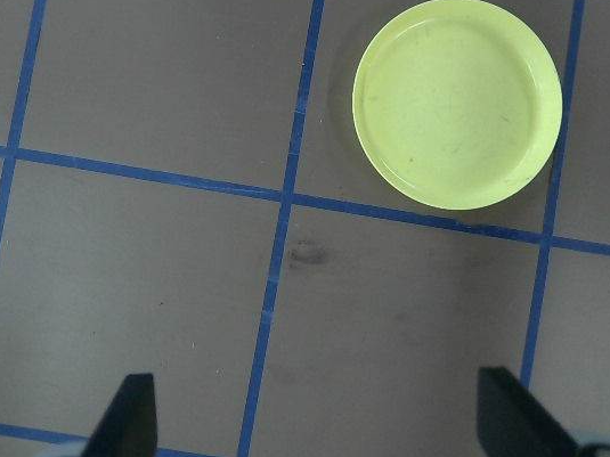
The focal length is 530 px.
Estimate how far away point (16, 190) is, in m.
0.46
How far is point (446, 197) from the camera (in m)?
0.46
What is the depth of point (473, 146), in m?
0.47
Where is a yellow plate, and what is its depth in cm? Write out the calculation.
Pixel: (458, 105)
Edges: (352, 104), (562, 104)
Apparent span = 562 − 352 = 210 px
Real span ≈ 18.4 cm
Depth = focal length × real span ÷ apparent span = 530 × 18.4 ÷ 210 = 46.4 cm
